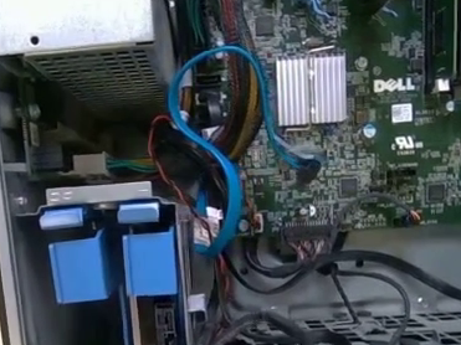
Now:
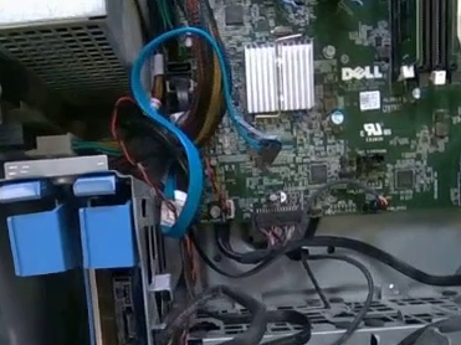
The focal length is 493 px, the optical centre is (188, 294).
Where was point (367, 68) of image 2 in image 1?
[399, 80]
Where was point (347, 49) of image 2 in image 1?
[379, 60]
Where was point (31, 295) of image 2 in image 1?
[65, 317]
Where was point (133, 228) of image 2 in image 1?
[177, 256]
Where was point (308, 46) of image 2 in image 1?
[341, 58]
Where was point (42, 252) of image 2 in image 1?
[84, 280]
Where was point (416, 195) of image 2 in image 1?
[448, 209]
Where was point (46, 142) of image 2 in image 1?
[81, 161]
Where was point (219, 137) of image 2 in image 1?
[248, 150]
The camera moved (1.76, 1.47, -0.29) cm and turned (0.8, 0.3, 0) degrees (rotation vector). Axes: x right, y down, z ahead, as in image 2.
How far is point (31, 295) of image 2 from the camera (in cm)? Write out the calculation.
Match in image 1: (65, 317)
Lens distortion: small
Corrected for the turn = (65, 317) rotated by (-0.8, -0.3, 0) degrees = (62, 324)
Shift in x = 62 - 31 = 31 px
Pixels from centre = 62 - 188 = -126 px
Depth = (focal length * move right - pixels from centre * move ahead) / shift = (493 * 1.76 - (-126) * (-0.29)) / 31 = (867.68 - 36.54) / 31 = 831.14 / 31 = 26.8 cm
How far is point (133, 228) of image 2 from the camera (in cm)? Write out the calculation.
Match in image 1: (177, 256)
Lens distortion: small
Corrected for the turn = (177, 256) rotated by (-0.8, -0.3, 0) degrees = (174, 263)
Shift in x = 174 - 133 = 41 px
Pixels from centre = 174 - 188 = -14 px
Depth = (focal length * move right - pixels from centre * move ahead) / shift = (493 * 1.76 - (-14) * (-0.29)) / 41 = (867.68 - 4.06) / 41 = 863.62 / 41 = 21.1 cm
